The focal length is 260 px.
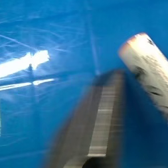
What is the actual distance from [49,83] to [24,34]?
0.083 feet

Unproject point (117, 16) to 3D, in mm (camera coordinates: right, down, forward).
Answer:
(15, -30, 113)

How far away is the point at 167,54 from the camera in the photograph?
10.6cm

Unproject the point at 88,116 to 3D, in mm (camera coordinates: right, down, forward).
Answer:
(2, 9, 74)

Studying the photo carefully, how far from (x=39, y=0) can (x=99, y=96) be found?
6.2 centimetres

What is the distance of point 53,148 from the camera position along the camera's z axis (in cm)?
6.9

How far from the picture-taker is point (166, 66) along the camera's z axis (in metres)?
0.097

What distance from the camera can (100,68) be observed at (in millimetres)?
111

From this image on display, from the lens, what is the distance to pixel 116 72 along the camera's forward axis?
0.099 meters

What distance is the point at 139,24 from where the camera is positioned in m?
0.111

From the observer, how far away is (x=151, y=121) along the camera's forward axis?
4.04 inches

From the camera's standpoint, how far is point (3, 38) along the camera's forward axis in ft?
0.397

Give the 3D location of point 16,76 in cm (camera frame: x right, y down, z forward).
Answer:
(-2.8, -0.4, 11.7)

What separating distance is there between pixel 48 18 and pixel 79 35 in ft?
0.054

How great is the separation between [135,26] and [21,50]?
50 mm

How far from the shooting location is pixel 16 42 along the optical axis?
120 mm

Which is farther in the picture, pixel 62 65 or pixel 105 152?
pixel 62 65

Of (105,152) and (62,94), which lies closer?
(105,152)

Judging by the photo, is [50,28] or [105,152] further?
[50,28]

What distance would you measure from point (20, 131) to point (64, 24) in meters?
0.048

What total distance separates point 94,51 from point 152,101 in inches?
1.28
